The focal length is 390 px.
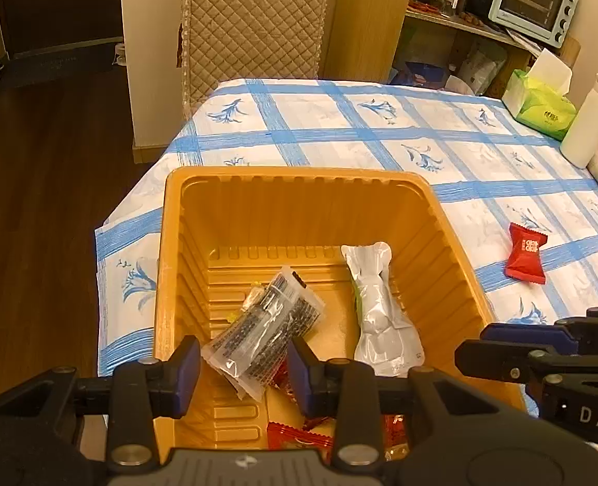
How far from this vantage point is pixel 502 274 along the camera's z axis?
361 mm

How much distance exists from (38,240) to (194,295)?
1234mm

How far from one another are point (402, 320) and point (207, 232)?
0.538 ft

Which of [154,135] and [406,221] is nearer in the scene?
[406,221]

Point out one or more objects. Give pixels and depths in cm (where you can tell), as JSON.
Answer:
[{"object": "white bottle", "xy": [589, 121]}, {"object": "silver foil packet", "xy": [380, 316], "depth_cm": 27.4}, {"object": "quilted chair", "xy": [252, 21], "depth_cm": 98.2}, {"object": "orange tray", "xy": [307, 192], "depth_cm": 30.4}, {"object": "green tissue box", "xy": [542, 102], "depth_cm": 60.1}]

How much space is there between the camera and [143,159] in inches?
58.41

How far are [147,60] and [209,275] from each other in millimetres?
1184

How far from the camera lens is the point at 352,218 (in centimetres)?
32.7

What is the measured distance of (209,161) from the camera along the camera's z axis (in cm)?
39.0

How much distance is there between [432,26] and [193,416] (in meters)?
1.619

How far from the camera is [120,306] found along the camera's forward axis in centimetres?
27.2

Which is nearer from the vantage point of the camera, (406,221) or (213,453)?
(213,453)

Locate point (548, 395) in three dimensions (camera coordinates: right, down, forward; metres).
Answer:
(0.095, 0.055, 0.114)

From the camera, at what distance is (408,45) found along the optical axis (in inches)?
53.89

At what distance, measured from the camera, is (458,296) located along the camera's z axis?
260 millimetres

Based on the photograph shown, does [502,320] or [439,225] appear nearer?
[439,225]

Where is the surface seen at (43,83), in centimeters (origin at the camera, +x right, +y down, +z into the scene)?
(-154.0, -101.6, 186.3)

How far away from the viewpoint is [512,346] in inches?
6.14
